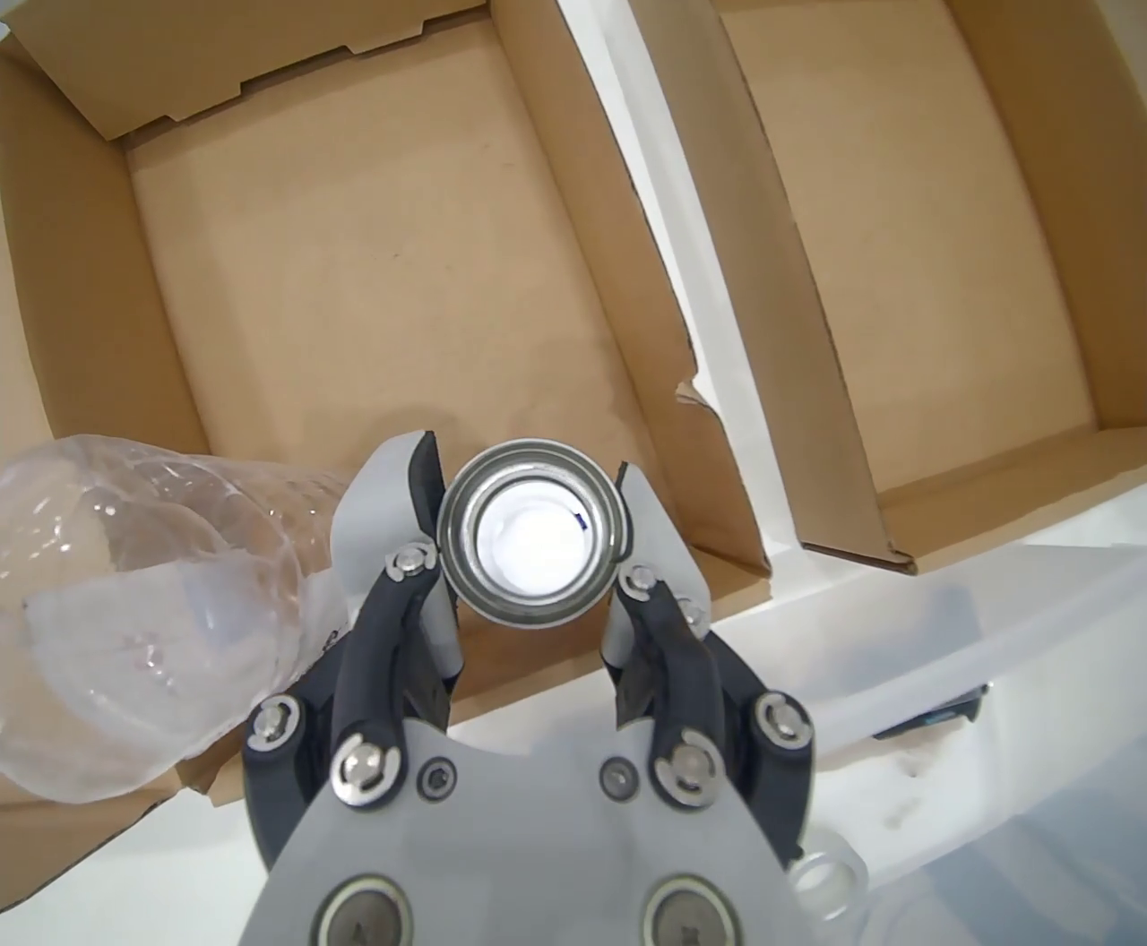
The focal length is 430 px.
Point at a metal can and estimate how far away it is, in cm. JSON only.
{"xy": [531, 520], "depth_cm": 10.5}
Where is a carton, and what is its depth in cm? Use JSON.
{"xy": [292, 231], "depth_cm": 20.0}
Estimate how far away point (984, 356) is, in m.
0.214
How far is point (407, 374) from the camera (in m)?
0.203
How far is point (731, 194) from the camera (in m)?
0.178
